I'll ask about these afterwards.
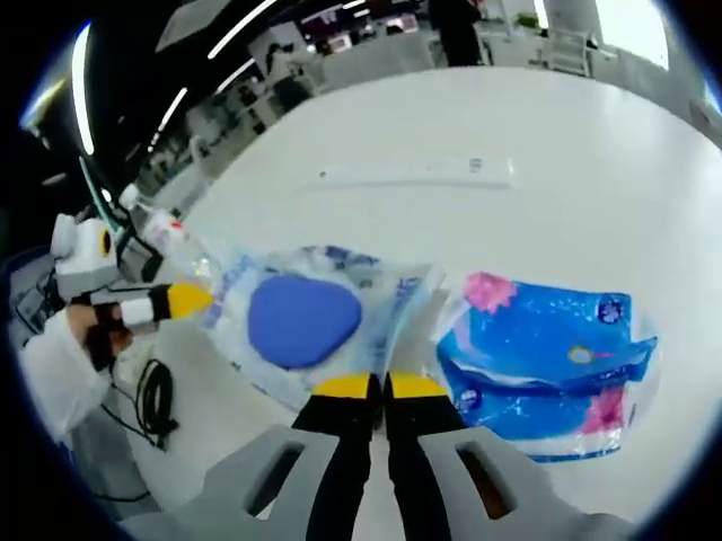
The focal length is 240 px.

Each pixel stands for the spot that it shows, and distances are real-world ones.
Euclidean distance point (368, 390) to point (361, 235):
145 millimeters
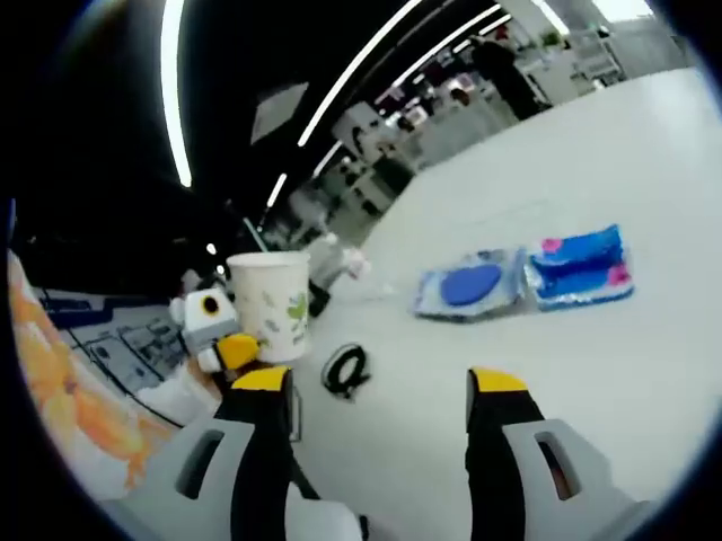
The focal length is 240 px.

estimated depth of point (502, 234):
376 millimeters
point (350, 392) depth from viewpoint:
356 millimeters
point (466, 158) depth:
815 millimeters
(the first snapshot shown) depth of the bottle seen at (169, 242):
238 millimeters
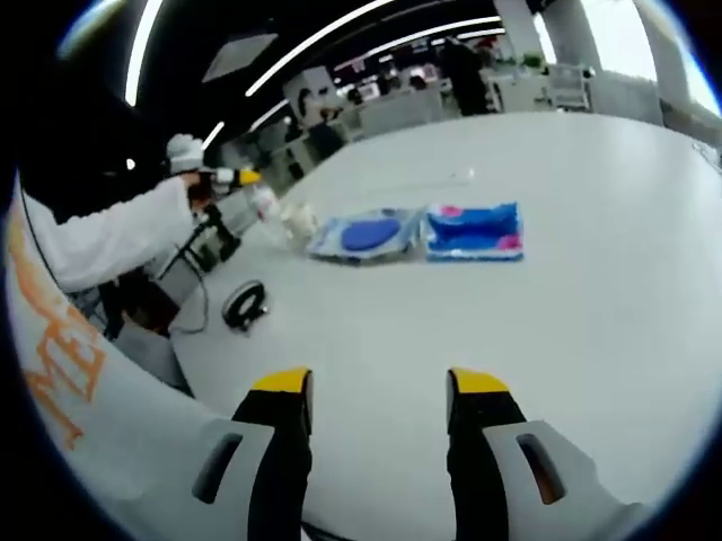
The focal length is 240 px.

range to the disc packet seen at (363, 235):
393 millimeters
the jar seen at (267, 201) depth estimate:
440 millimeters
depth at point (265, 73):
3106 millimeters
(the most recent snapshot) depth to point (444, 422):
162 millimeters
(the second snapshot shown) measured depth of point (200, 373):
211 millimeters
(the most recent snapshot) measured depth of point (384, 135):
999 millimeters
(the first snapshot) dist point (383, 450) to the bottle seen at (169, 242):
342 millimeters
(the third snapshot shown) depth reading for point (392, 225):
386 millimeters
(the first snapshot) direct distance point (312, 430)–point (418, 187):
217 millimeters
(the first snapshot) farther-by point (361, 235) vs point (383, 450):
103 millimeters
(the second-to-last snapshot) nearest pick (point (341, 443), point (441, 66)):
Point (341, 443)
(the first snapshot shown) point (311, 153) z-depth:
374 millimeters
